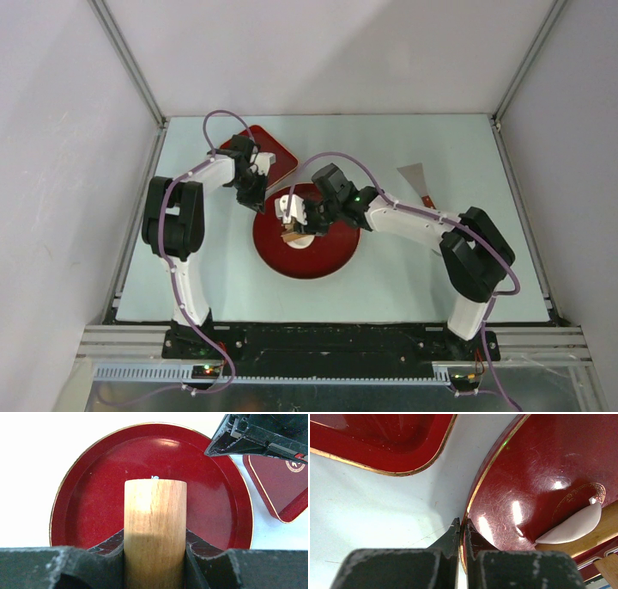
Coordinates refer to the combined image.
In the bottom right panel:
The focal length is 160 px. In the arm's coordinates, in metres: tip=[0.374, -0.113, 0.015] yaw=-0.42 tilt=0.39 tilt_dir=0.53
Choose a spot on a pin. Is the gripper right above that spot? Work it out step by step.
Pin: at (604, 527)
Where the gripper would land: (463, 521)
Error right in the picture ≈ 0.144 m
Error up in the picture ≈ -0.013 m
Picture right, in the arm's axes = (cos(yaw), sin(yaw)) = (cos(-0.42), sin(-0.42)) = (0.913, -0.408)
Picture up, in the arm's axes = (-sin(yaw), cos(yaw)) = (0.408, 0.913)
Move = error right × picture right + error up × picture up = 0.144 × (0.913, -0.408) + (-0.013) × (0.408, 0.913) = (0.126, -0.071) m
New position = tip + move = (0.374, -0.113) + (0.126, -0.071) = (0.500, -0.184) m
Distance to move = √(0.126² + (-0.071)²) = 0.145 m
Lined up (within 0.02 m)? 0.145 ≥ 0.02, so no
